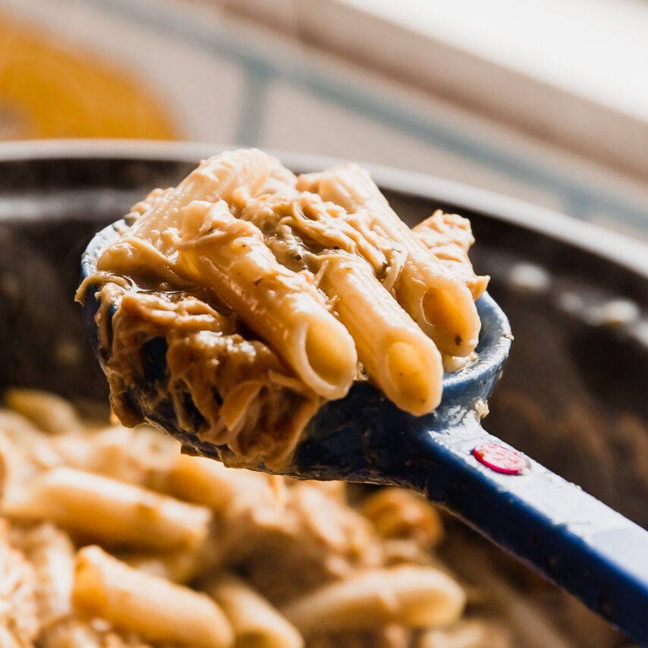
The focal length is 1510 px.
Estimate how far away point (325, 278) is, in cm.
26.3
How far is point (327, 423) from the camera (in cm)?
25.3
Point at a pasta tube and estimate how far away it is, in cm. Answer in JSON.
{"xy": [110, 510], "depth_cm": 34.9}
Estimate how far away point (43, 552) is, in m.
0.342
